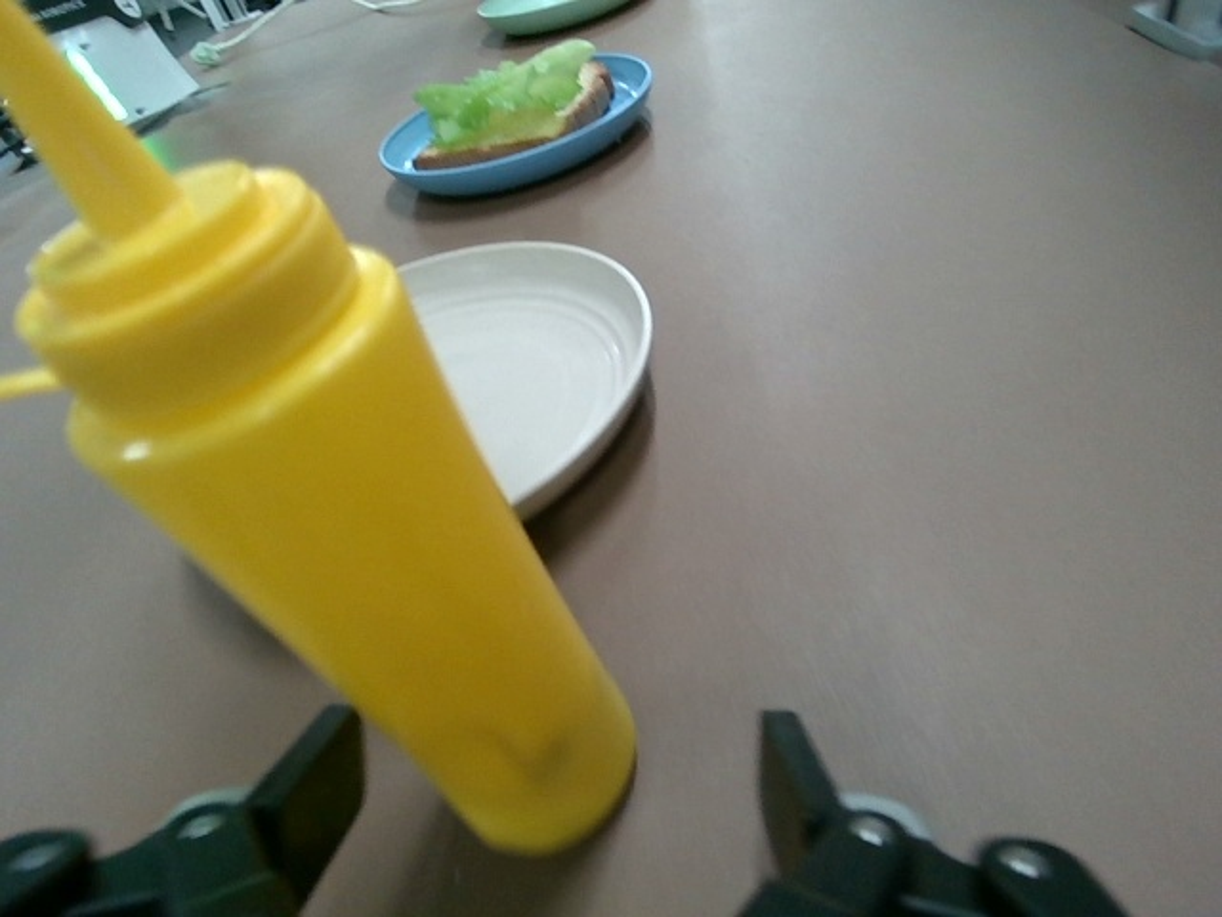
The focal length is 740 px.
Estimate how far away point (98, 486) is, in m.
0.34
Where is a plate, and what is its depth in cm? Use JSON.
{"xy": [537, 325], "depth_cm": 33.1}
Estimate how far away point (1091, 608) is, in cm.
18.4
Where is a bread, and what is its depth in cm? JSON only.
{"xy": [592, 104], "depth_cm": 49.4}
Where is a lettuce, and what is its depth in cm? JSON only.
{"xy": [506, 104], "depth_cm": 47.6}
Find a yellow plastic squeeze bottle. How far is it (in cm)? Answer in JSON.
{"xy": [243, 358], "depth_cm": 8.0}
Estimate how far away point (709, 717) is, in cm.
18.7
